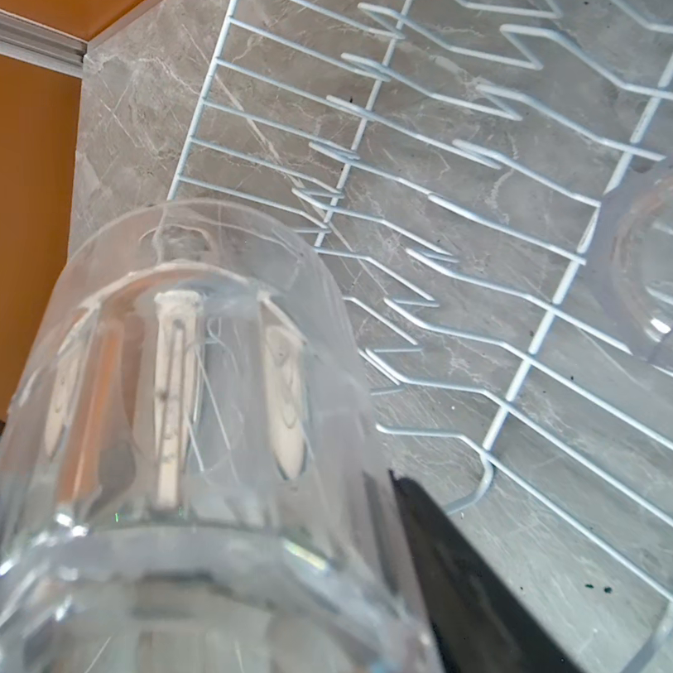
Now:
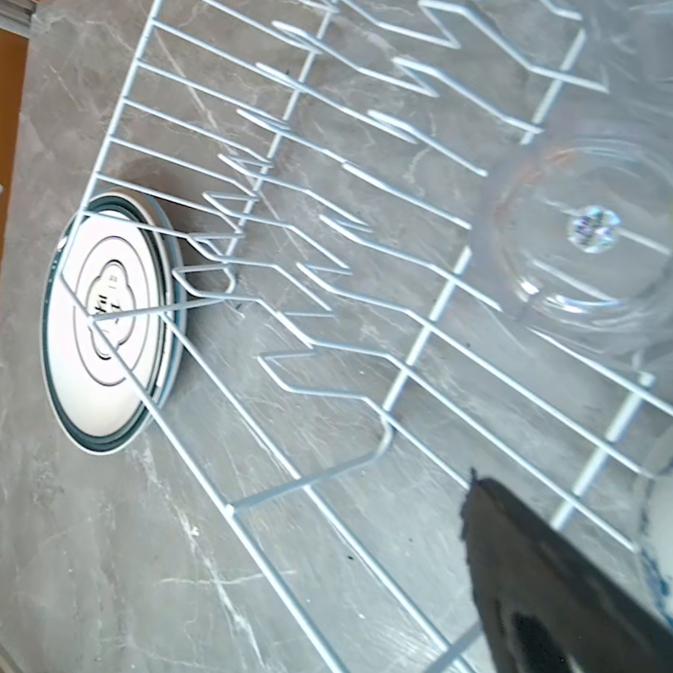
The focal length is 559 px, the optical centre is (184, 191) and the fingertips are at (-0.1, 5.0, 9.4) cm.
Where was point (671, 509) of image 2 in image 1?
out of view
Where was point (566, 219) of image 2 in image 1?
out of view
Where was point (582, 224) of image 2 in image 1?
out of view
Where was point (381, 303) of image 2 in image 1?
[472, 336]
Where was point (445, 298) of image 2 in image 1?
[545, 330]
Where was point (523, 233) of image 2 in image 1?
[647, 268]
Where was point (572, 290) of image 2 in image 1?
out of view
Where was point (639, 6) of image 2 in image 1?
out of view
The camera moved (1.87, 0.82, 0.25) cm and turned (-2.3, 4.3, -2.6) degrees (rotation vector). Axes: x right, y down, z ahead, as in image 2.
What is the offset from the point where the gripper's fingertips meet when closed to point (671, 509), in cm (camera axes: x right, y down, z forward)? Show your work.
Match in image 1: out of view, so can't triangulate
Estimated depth ≈ 18.1 cm
Right of the camera ≈ 15.8 cm
Down from the camera ≈ 9.7 cm
Offset = (right, down, depth) - fingertips = (15.8, 9.7, 18.1) - (-0.1, 5.0, 9.4) = (15.9, 4.7, 8.7) cm
If I closed now, would that point be between the fingertips? no
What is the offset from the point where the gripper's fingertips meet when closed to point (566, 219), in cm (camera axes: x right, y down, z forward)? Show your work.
Match in image 1: out of view, so can't triangulate
Estimated depth ≈ 17.2 cm
Right of the camera = (x - centre x) × depth / focal length = (566 - 184) × 17.2 / 559 = 11.8 cm
Down from the camera = (y - centre y) × depth / focal length = (219 - 191) × 17.2 / 559 = 0.9 cm
Offset = (right, down, depth) - fingertips = (11.8, 0.9, 17.2) - (-0.1, 5.0, 9.4) = (11.9, -4.1, 7.8) cm
If I closed now, would that point be between the fingertips? no
